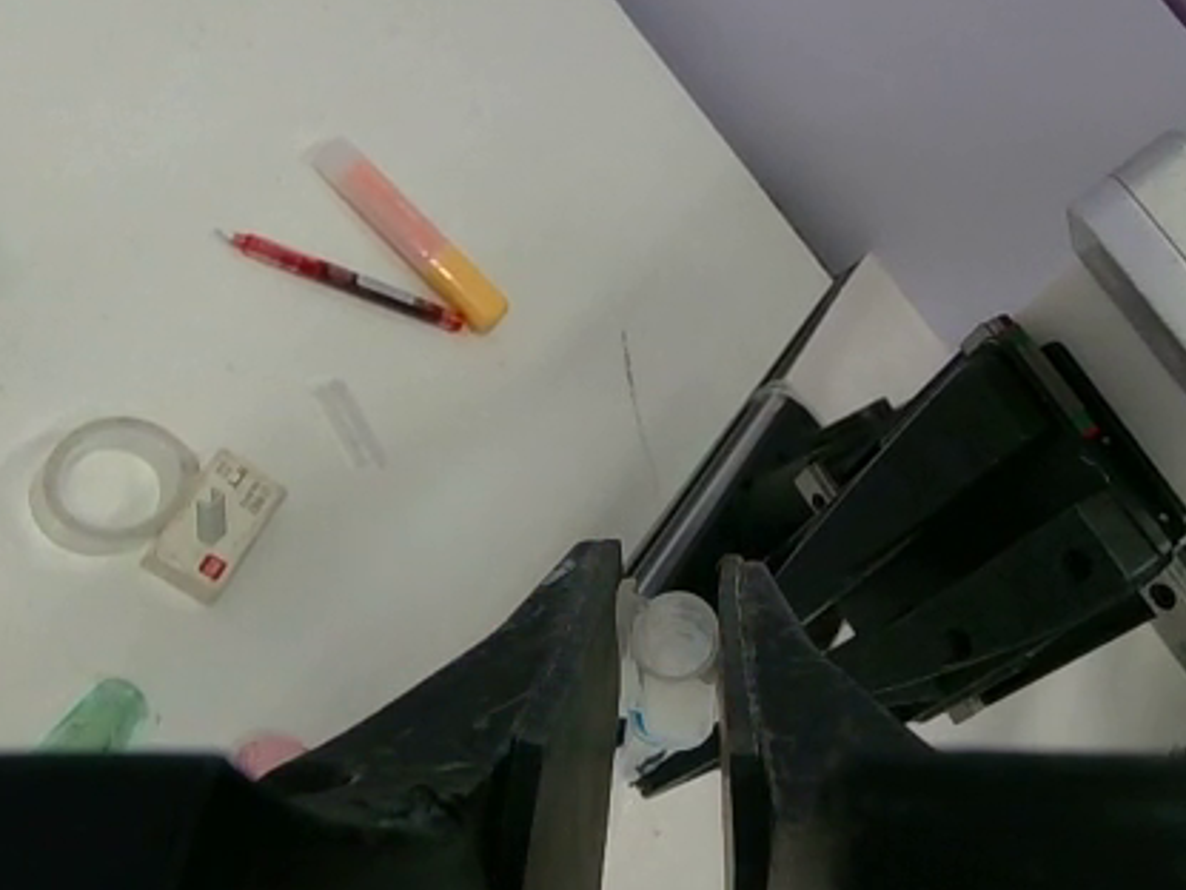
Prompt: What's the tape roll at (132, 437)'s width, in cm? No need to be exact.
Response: 4 cm

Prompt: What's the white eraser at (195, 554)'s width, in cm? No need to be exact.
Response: 3 cm

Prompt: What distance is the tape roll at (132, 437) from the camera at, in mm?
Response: 423 mm

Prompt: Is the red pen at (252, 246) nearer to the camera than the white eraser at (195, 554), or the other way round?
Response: the white eraser

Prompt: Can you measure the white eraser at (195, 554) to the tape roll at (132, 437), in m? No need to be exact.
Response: 0.05 m

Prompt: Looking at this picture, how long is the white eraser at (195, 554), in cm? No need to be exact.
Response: 6 cm

